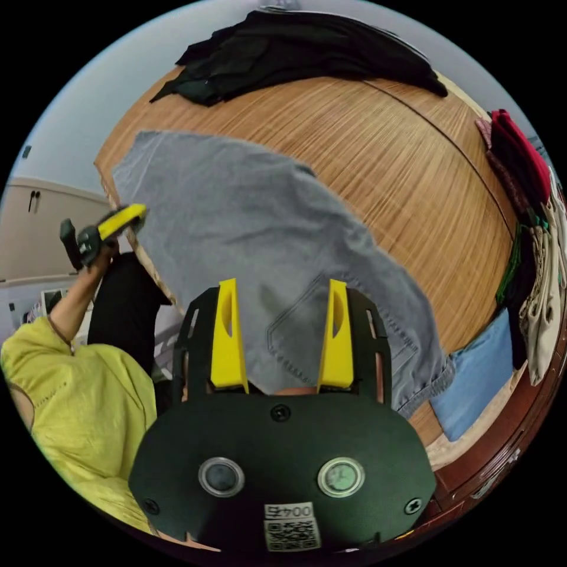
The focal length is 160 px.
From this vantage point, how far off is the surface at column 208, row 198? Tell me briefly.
Maybe 9.7 in.
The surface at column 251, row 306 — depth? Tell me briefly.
Somewhere near 9.7 in.
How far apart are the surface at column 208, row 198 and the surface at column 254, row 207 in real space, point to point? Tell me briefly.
roughly 3.7 in
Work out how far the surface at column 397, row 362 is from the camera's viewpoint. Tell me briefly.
I'd estimate 7.9 in.
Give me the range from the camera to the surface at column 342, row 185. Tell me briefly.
It's roughly 8.7 in from the lens.
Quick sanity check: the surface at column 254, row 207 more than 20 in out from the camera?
nope
